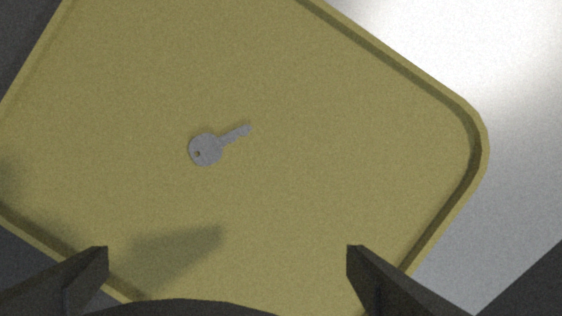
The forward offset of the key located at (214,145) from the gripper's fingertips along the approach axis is 10.0 centimetres.
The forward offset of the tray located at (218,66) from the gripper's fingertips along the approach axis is 10.3 centimetres.
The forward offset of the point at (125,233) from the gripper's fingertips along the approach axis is 10.4 centimetres.
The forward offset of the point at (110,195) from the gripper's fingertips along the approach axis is 10.4 centimetres.
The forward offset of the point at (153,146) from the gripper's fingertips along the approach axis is 10.4 centimetres.
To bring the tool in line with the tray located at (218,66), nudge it left.
